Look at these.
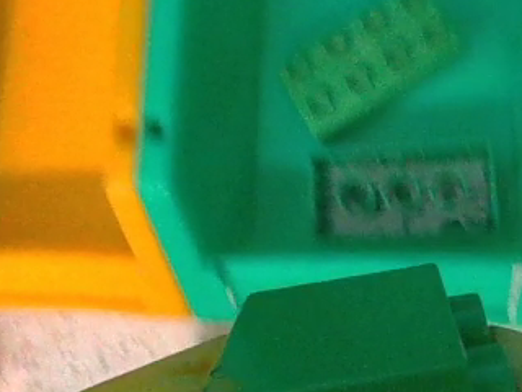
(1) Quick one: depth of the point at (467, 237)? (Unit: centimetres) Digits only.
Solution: 21.0
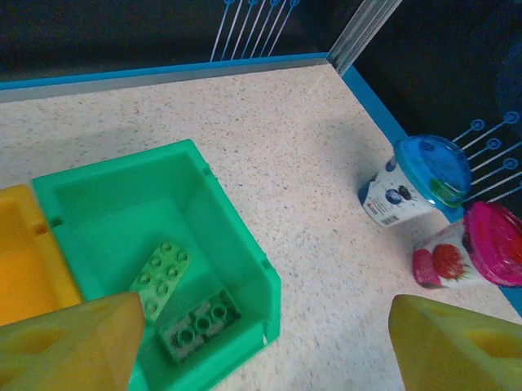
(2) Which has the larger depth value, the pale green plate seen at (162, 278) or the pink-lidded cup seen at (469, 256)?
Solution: pink-lidded cup
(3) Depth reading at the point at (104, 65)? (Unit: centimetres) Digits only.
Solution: 37.2
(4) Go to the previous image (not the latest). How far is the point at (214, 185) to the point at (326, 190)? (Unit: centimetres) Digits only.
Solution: 4.5
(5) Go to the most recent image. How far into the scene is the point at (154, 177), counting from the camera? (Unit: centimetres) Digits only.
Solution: 27.2
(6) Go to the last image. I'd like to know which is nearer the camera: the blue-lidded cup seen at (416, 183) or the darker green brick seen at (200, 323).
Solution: darker green brick
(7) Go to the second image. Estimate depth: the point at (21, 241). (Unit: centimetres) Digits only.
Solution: 23.5
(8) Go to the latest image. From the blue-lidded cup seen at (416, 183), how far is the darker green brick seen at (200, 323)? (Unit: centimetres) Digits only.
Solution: 26.1
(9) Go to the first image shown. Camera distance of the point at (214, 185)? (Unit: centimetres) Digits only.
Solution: 21.3
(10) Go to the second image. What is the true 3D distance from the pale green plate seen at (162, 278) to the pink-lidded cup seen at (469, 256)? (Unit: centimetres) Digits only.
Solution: 30.9
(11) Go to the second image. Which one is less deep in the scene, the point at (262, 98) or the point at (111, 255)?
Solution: point at (111, 255)
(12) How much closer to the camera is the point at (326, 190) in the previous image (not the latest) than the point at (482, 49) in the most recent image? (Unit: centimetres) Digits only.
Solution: 21.9
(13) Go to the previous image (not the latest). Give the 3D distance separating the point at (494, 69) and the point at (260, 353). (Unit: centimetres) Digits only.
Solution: 18.6
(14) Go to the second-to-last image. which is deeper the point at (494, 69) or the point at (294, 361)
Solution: point at (494, 69)
